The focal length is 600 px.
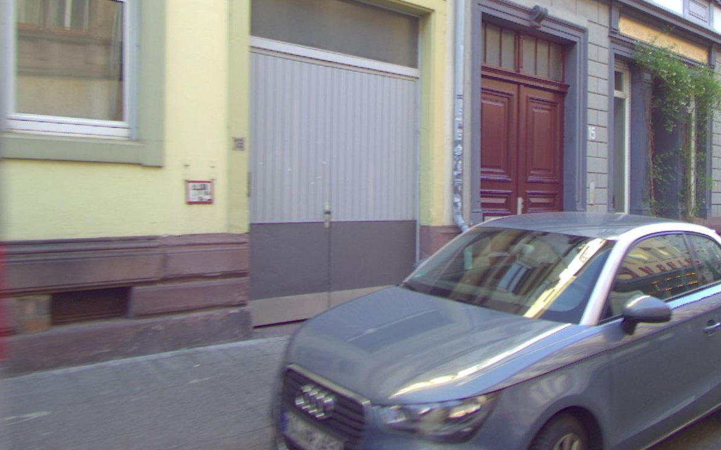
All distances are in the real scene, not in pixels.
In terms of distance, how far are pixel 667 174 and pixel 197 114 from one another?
377 inches

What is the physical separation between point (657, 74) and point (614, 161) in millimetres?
2134

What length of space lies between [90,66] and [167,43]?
840 millimetres

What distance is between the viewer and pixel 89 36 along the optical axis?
18.2 ft

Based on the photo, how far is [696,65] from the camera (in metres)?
10.7

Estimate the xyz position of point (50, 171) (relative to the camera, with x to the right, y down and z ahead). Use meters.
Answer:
(-2.40, -0.41, 4.74)

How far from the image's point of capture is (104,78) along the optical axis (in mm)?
5561

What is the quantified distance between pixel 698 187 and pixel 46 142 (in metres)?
12.0

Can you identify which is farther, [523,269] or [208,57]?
[208,57]

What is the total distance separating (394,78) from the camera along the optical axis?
22.9 ft

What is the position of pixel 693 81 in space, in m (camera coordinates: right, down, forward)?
(5.97, -2.47, 10.31)

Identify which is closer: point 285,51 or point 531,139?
point 285,51

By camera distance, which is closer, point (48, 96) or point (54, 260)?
point (54, 260)

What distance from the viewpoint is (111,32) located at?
5.63m

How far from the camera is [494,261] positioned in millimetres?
4527

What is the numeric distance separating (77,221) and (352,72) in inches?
127

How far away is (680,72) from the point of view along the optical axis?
1011cm

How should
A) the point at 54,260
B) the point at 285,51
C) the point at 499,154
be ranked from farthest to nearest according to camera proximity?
the point at 499,154 → the point at 285,51 → the point at 54,260

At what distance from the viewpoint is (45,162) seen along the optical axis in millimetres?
4708

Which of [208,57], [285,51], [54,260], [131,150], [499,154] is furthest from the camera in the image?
[499,154]

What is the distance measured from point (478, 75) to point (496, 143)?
3.64 ft

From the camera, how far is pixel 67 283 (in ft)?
15.5

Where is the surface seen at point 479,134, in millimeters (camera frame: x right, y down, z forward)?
(1549, -1126, 7610)
